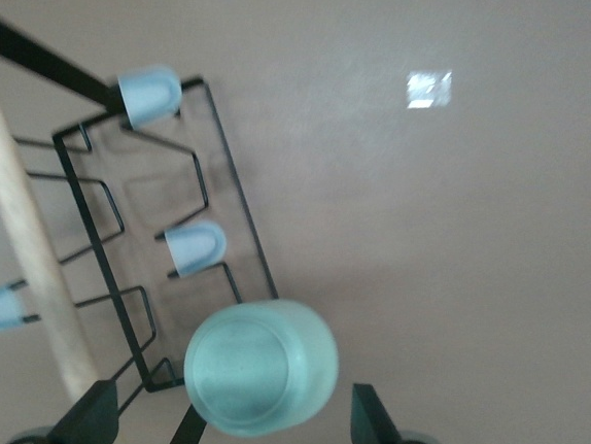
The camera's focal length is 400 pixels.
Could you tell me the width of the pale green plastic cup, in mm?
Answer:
Best guess: 61 millimetres.
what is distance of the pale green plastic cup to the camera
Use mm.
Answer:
Close to 190 millimetres.
